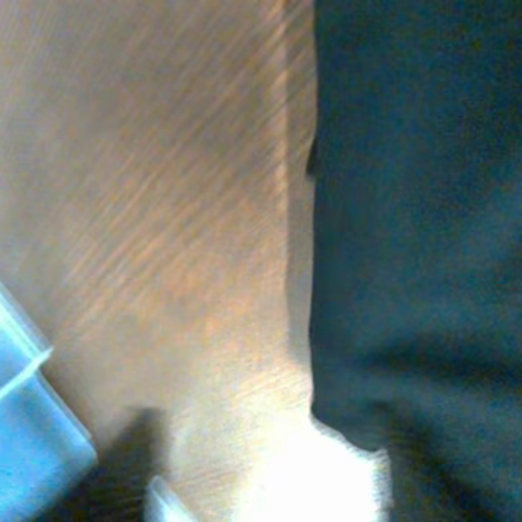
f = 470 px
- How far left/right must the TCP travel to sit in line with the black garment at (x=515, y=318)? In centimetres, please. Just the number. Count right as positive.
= +8.0
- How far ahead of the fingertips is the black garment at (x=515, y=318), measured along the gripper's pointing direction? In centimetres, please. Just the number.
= 5.0
